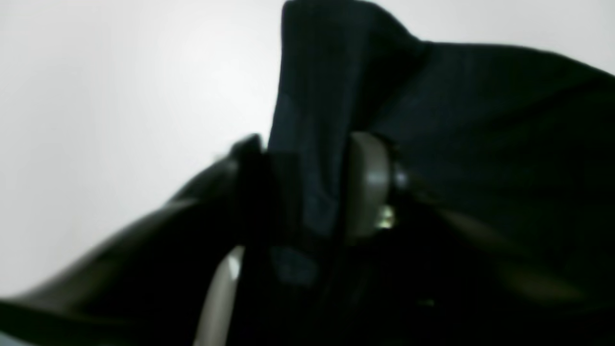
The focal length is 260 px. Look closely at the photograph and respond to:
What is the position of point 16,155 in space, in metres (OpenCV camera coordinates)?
(-0.124, -0.008, 0.107)

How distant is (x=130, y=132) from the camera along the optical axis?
111mm

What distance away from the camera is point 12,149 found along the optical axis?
0.350 ft

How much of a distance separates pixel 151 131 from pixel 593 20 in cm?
22.7

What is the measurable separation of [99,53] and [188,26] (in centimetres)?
4.0

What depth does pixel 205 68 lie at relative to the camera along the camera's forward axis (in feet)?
0.378

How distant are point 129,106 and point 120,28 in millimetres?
35

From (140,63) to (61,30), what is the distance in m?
0.037

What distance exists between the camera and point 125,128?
11.1cm

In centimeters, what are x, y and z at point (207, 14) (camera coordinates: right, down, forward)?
(-4.7, -7.2, 11.6)

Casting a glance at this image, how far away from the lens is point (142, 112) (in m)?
0.112

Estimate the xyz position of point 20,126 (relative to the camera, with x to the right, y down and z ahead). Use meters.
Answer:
(-0.123, -0.021, 0.107)

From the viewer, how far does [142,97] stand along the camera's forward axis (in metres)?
0.112

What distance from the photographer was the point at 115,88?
0.367 feet

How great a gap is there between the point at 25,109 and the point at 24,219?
0.152 feet

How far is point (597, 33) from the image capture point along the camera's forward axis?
0.133 m

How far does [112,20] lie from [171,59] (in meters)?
0.031

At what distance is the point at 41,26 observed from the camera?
0.362ft
